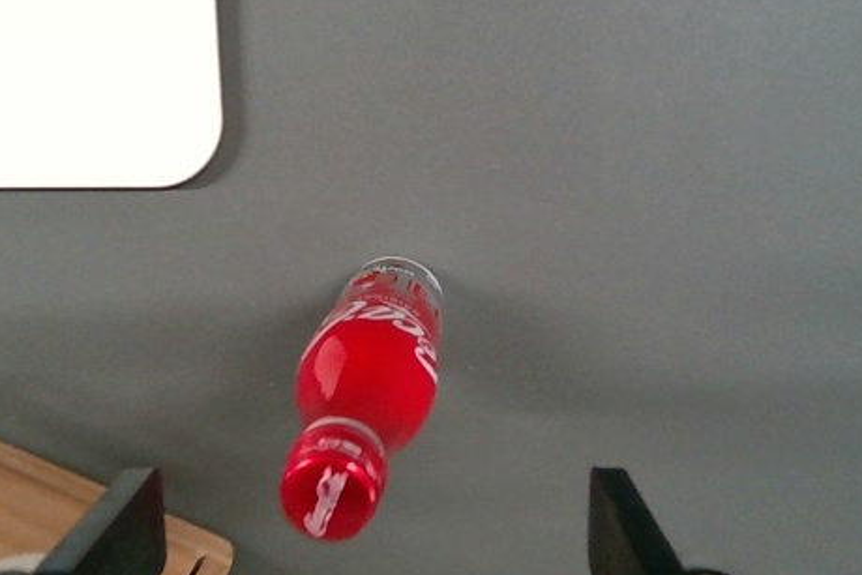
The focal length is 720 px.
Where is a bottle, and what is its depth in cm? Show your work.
Location: (370, 364)
Endpoints: (297, 389), (430, 409)
Size in pixels = √((430 - 297)² + (409 - 389)²) = 134 px
Physical size ≈ 4.9 cm
Distance from the camera = focal length × physical size / size in pixels = 720 × 4.9 / 134 = 26.3 cm
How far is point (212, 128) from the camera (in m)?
0.360
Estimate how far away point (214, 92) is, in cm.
35.7
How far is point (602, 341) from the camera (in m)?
0.374
